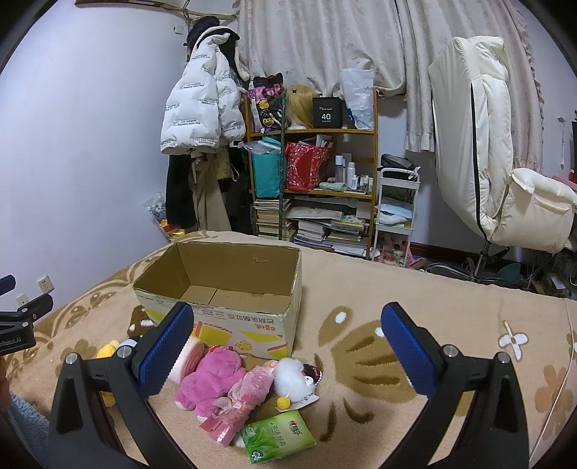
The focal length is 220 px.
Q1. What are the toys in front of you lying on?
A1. A beige patterned blanket

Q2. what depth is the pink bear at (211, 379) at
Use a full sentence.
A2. Seen from the camera, the pink bear at (211, 379) lies at a depth of 22.9 centimeters.

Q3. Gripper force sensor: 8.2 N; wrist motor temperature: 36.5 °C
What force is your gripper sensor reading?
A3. My gripper force sensor is reading 8.2 N.

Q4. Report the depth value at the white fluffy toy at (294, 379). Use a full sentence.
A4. The white fluffy toy at (294, 379) lies at roughly 22.7 centimeters from the camera.

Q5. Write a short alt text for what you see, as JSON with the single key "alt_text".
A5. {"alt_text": "Soft toys beside an empty open box, with crowded shelves, a hanging white puffer jacket and a white chair behind"}

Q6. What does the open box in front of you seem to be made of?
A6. Cardboard

